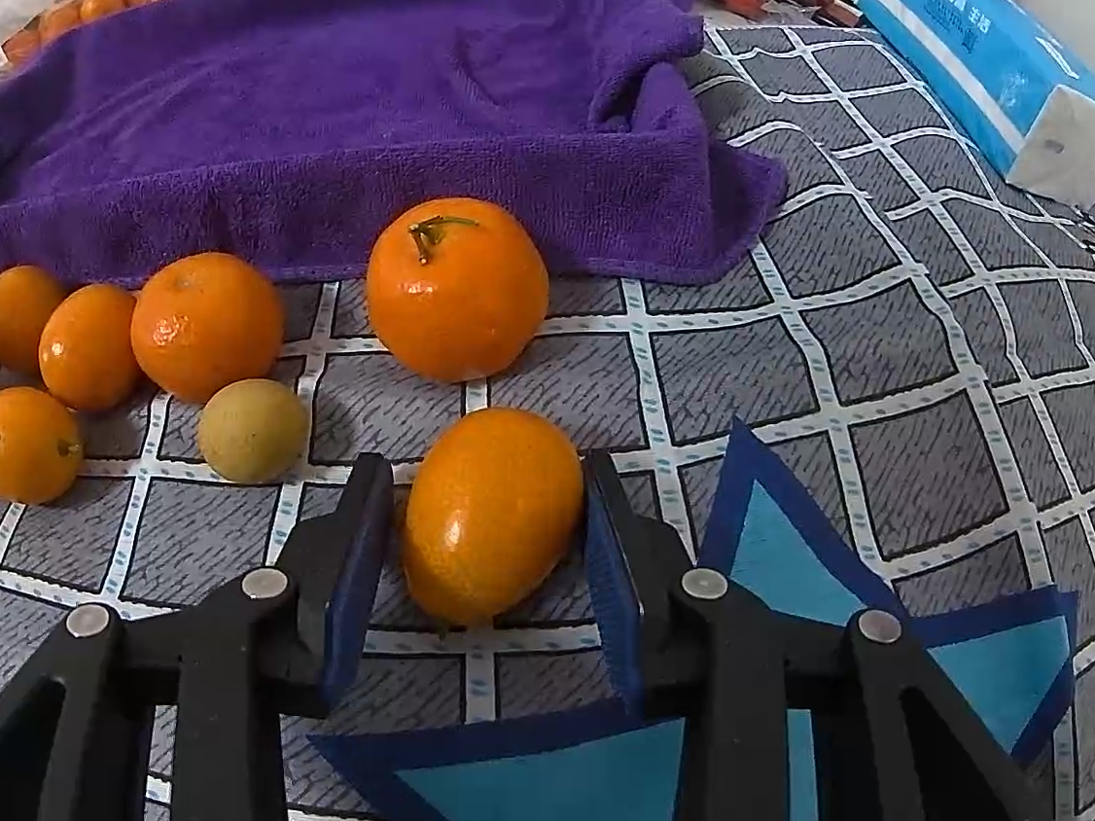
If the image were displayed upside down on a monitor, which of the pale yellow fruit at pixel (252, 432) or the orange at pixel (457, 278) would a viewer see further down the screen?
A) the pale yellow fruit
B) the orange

B

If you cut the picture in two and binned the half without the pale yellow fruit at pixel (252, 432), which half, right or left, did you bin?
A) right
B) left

A

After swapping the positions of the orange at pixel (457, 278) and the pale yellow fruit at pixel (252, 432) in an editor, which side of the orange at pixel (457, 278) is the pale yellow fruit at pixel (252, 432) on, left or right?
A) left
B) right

B

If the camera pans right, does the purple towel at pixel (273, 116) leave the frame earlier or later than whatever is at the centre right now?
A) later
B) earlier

B

